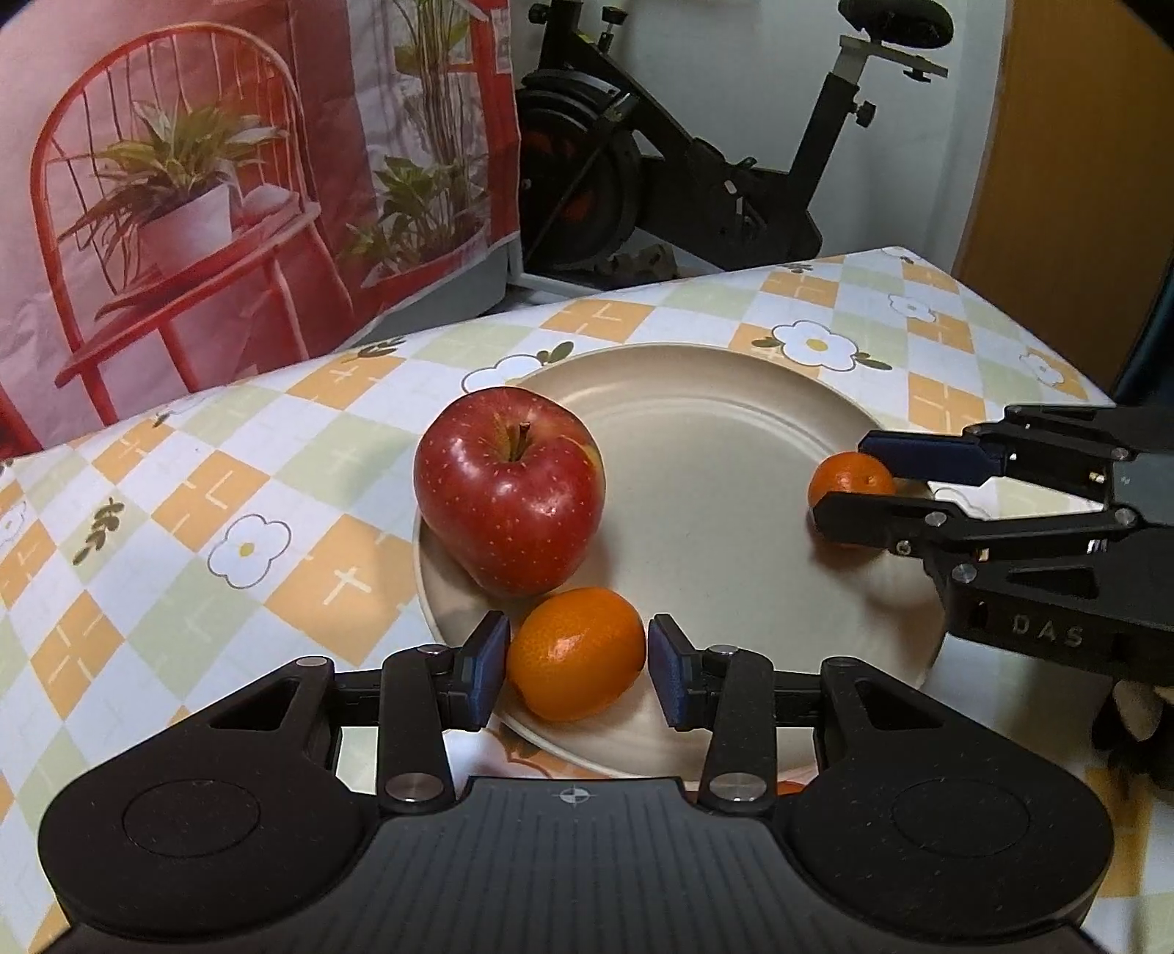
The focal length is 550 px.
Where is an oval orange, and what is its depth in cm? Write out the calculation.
Position in the image: (577, 654)
Edge pixels: (521, 700), (632, 605)
Size in pixels = √((632 − 521)² + (700 − 605)²) = 146 px
True size ≈ 3.9 cm
Depth = focal length × true size / size in pixels = 550 × 3.9 / 146 = 14.7 cm
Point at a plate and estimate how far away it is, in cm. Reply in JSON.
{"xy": [734, 470], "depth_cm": 22.7}
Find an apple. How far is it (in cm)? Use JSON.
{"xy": [511, 489], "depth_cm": 15.6}
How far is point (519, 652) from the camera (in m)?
0.139
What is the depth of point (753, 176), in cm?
83.5
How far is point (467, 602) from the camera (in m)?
0.177
